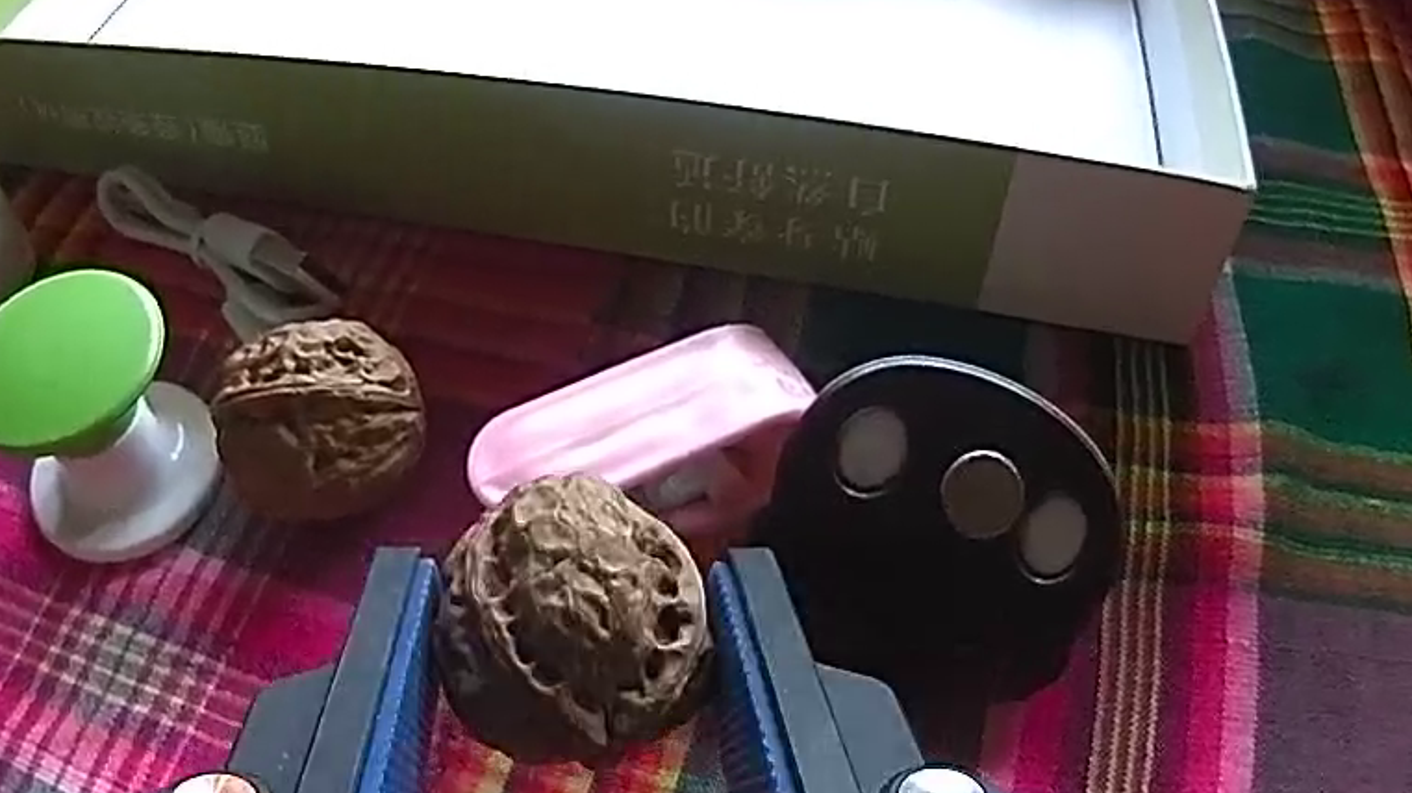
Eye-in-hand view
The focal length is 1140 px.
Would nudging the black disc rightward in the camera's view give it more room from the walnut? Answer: Yes.
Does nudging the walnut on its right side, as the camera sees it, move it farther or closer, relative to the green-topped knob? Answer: Closer.
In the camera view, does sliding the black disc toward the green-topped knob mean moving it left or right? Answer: Left.
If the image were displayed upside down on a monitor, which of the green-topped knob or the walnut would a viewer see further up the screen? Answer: The walnut.
